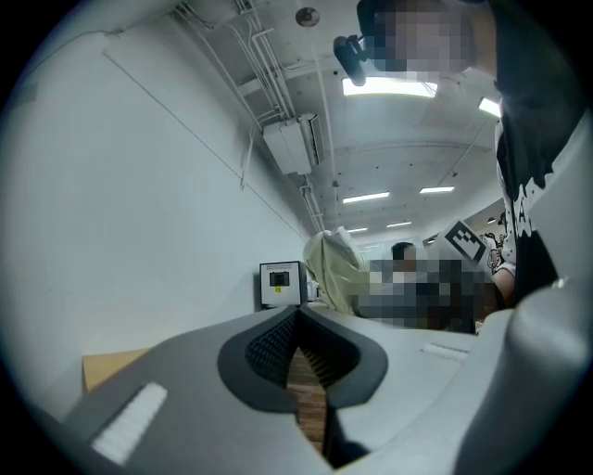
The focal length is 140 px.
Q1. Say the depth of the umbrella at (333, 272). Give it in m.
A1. 0.16 m.

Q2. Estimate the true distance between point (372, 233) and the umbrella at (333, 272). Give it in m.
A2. 6.83 m.

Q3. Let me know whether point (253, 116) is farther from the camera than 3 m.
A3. No.

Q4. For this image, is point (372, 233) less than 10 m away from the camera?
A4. Yes.

